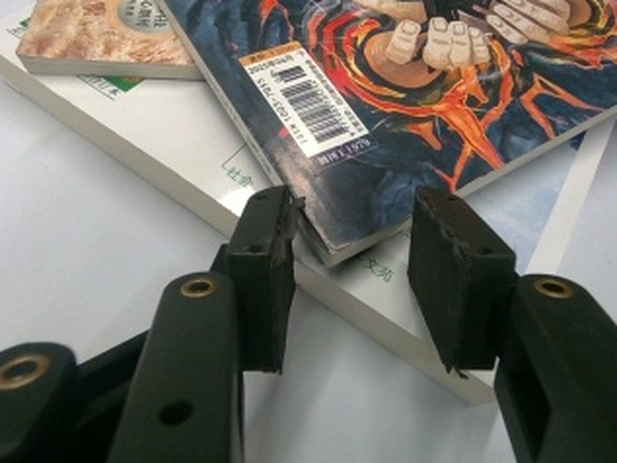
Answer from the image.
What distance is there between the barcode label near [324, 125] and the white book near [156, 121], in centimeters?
Close to 5 centimeters.
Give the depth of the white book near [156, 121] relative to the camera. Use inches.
I'd estimate 5 inches.
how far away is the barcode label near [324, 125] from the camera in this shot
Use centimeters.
It's roughly 11 centimeters from the lens.
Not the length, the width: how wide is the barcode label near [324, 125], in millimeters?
Around 16 millimeters, I'd say.
